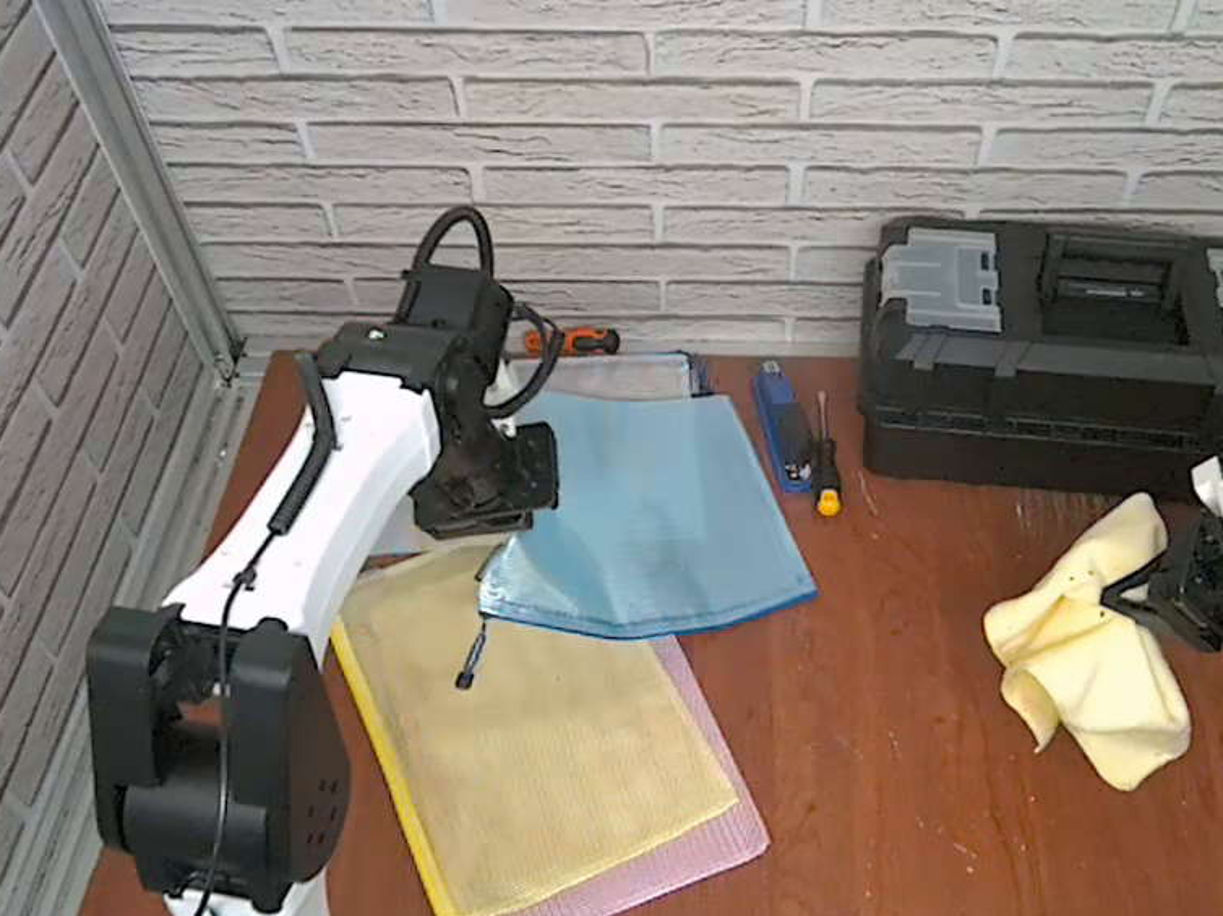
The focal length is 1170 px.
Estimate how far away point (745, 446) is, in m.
1.13
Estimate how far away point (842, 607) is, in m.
1.03
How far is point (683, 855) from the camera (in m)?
0.89
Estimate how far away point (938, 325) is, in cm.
100.9
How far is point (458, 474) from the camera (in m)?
0.75
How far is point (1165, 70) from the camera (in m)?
1.03
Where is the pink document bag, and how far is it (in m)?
(735, 840), 0.895 m
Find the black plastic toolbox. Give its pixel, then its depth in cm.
(1016, 352), 99.6 cm
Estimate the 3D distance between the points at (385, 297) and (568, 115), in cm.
30.2
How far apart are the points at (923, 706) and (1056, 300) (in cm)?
37.6
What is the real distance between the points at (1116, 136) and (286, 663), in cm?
88.9
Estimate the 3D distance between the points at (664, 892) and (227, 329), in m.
0.76
